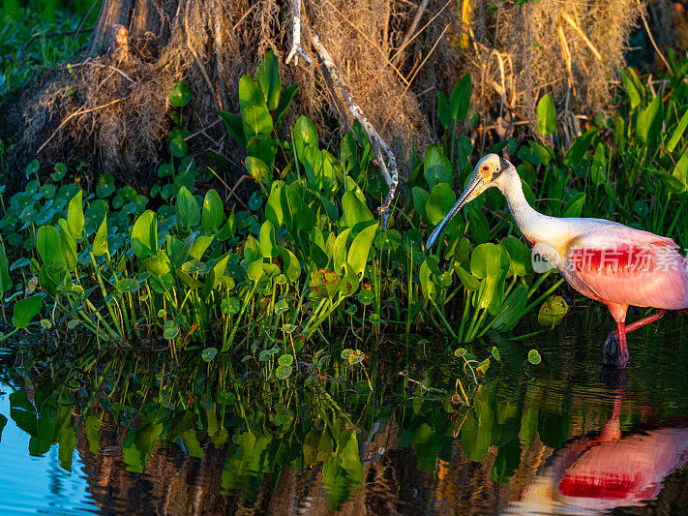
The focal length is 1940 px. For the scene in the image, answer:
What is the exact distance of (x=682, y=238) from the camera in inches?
462

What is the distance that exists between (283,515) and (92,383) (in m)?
2.66

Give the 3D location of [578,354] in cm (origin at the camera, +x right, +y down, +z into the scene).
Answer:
(119, 49, 983)

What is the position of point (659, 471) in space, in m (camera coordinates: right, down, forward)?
(1.13, 0.77, 6.95)

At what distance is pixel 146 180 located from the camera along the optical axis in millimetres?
13097

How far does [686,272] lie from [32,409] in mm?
3638

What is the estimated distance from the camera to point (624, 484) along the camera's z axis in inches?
267

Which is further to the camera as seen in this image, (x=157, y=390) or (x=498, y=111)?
(x=498, y=111)

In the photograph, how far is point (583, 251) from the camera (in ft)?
31.7

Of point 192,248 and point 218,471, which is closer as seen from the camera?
point 218,471

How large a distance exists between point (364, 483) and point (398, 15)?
719 cm

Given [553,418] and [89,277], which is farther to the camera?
[89,277]

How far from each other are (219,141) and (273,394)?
4.71m

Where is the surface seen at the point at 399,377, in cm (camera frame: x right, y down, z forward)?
(25, 55, 897)

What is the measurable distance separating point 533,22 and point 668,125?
1175 mm

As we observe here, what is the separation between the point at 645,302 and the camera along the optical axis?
9.81 metres

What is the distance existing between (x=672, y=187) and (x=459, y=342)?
1850mm

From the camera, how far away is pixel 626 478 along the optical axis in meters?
6.87

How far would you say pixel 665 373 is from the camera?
9.25 m

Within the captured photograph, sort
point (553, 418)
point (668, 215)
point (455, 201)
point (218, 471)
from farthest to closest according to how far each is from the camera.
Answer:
point (668, 215), point (455, 201), point (553, 418), point (218, 471)

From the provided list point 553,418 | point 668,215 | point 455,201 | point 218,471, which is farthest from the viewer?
point 668,215

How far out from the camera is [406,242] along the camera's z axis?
1008 cm

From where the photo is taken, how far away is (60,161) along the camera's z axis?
1315cm
